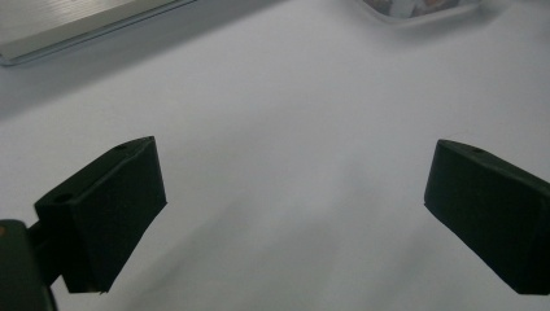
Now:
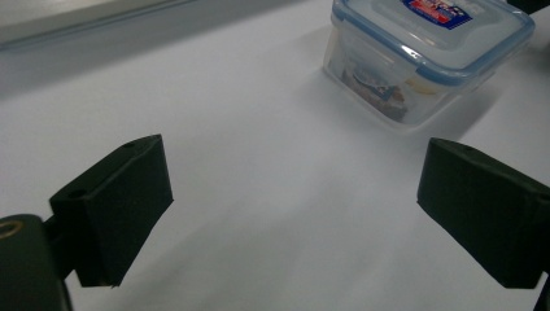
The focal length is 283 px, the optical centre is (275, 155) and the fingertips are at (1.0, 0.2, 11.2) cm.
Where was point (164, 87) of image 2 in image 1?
[172, 90]
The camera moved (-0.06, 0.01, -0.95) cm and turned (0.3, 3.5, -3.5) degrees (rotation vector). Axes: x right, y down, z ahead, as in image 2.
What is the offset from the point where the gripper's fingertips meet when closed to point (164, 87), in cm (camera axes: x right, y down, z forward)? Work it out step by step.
Same point in image 1: (172, 90)
Lens distortion: small
Without the rotation = (172, 90) rotated by (-0.3, -3.5, 3.5) degrees = (156, 83)
Parallax in x = 156 - 164 = -8 px, too small to triangulate
Depth ≈ 17.2 cm
Right of the camera = (x - centre x) · depth / focal length = (164 - 275) · 17.2 / 283 = -6.7 cm
Down from the camera = (y - centre y) · depth / focal length = (87 - 155) · 17.2 / 283 = -4.1 cm
Offset = (right, down, depth) - fingertips = (-6.7, -4.1, 17.2) - (1.0, 0.2, 11.2) = (-7.7, -4.3, 6.0) cm
Is that point where the fingertips would close? no
